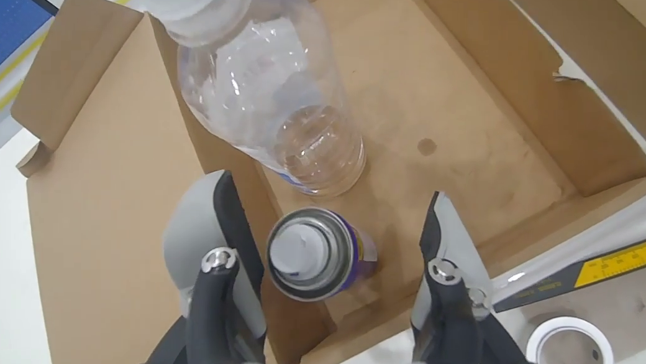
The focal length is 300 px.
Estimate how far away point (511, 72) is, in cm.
20.0
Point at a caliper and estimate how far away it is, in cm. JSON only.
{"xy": [643, 249], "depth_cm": 17.3}
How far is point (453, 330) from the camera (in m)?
0.076
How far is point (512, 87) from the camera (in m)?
0.206
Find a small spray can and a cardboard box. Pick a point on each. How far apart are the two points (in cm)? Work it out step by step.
Small spray can: at (314, 257), depth ≈ 12.3 cm
Cardboard box: at (438, 99), depth ≈ 23.5 cm
Gap across the image ≈ 13.6 cm
Depth gap = 23.5 - 12.3 = 11.2 cm
Total distance = √(gap across the image² + depth gap²) = √(13.6² + 11.2²) = 17.6 cm
